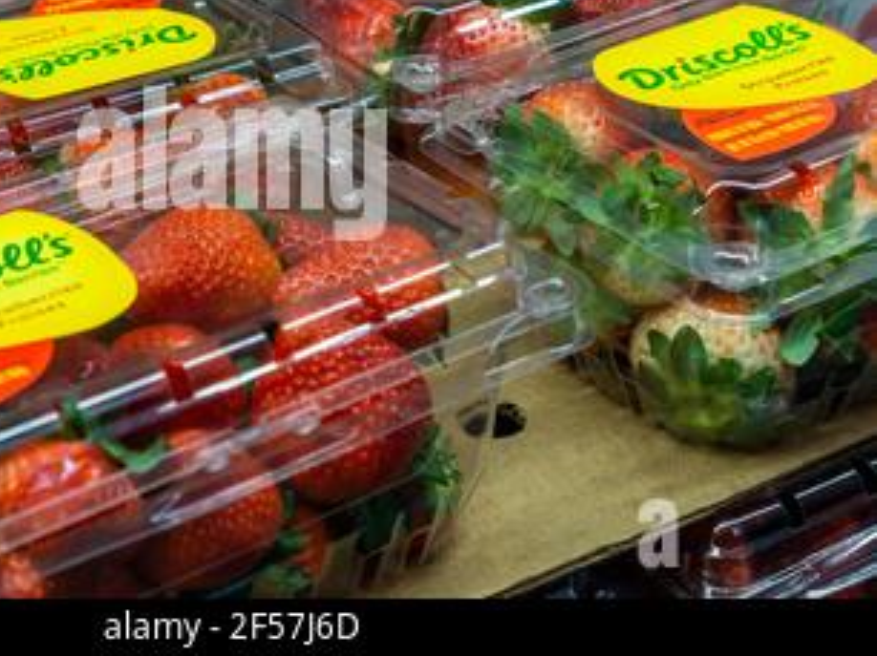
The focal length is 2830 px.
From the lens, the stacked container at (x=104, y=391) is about 549 millimetres away.
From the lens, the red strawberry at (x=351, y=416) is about 555 millimetres away.
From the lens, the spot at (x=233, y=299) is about 571 millimetres away.
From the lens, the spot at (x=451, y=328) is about 580 millimetres away.
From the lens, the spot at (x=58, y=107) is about 670 millimetres away.
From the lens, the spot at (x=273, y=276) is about 578 millimetres away.
